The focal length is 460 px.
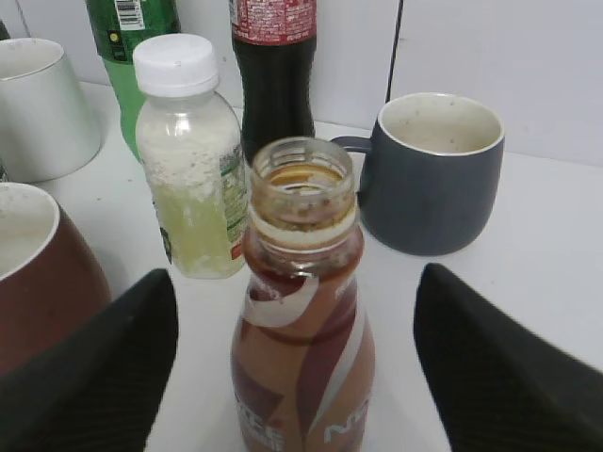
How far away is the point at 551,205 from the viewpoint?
0.34m

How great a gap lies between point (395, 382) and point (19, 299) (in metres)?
0.18

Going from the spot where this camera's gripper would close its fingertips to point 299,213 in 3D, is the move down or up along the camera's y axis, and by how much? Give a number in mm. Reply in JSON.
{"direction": "up", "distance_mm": 24}

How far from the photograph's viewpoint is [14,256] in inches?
10.31

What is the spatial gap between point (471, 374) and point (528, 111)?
342 millimetres

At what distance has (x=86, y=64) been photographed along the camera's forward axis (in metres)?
0.49

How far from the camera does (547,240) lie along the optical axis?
31.7cm

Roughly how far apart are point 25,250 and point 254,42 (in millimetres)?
188

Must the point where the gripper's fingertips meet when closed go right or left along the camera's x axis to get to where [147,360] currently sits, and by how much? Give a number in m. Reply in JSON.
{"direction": "left", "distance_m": 0.032}

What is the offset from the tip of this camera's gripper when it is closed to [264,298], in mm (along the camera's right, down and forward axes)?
(-11, 2, 19)

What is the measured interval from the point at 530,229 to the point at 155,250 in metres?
0.26

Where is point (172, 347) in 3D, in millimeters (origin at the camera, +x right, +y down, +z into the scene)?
(-33, 35, 116)

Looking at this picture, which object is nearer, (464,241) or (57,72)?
(464,241)

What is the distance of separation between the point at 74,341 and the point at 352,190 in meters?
0.08

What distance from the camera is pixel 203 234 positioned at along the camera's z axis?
0.26 m

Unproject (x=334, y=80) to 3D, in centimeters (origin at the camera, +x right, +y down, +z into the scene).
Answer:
(2.7, -11.5, 41.4)

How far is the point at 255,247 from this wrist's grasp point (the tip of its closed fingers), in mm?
21

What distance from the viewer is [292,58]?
0.32m

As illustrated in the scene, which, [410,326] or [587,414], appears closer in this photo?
[587,414]

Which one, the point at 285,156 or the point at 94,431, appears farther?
the point at 285,156

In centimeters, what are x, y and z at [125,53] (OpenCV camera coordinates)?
(-12.3, -10.8, 32.3)

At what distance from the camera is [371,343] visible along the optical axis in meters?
0.17

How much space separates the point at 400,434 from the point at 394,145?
151 millimetres

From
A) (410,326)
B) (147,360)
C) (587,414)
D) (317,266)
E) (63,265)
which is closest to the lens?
(587,414)

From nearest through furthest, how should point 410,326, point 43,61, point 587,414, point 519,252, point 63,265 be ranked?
1. point 587,414
2. point 63,265
3. point 410,326
4. point 519,252
5. point 43,61

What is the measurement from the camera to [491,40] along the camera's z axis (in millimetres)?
351

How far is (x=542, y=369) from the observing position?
0.246ft
